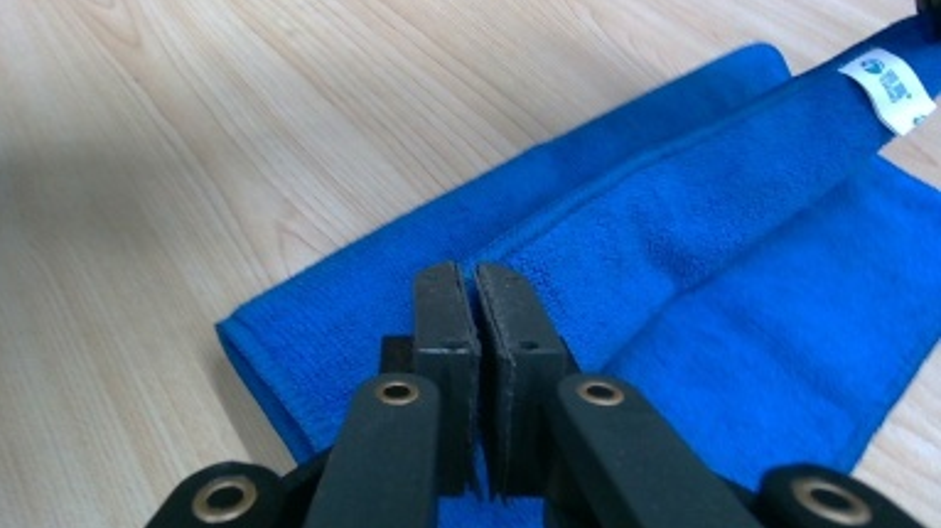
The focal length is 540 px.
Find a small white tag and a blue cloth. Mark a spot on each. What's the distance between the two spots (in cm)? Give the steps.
Small white tag: pixel (902, 104), depth ≈ 20.0 cm
Blue cloth: pixel (711, 229), depth ≈ 19.0 cm
Gap across the image ≈ 9.2 cm
Depth gap = 20.0 - 19.0 = 1.0 cm
Straight-line distance = sqrt(gap across the image^2 + depth gap^2) = sqrt(9.2^2 + 1.0^2) = 9.3 cm
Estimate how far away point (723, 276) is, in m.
0.207
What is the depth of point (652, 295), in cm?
18.3
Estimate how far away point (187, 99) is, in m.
0.243
